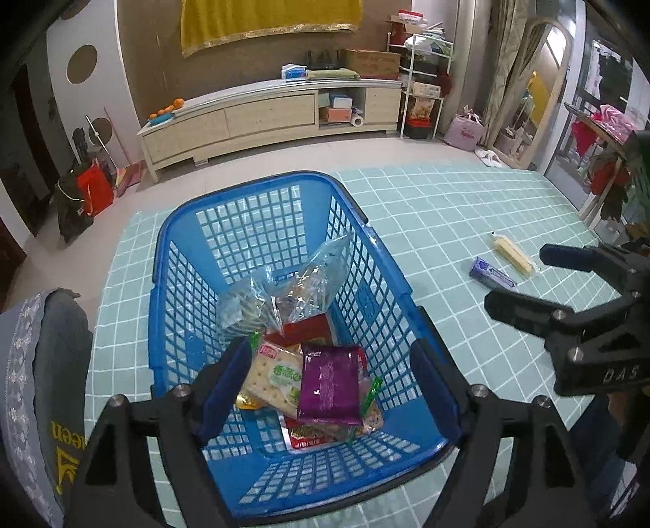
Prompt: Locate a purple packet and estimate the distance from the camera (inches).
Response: x=330, y=384, 7.7in

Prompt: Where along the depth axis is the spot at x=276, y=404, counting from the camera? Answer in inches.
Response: The depth is 7.8in.

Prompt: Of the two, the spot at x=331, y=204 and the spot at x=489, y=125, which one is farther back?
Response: The spot at x=489, y=125 is more distant.

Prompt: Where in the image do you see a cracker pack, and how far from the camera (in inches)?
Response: x=272, y=379, 8.2in

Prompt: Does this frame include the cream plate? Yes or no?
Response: No

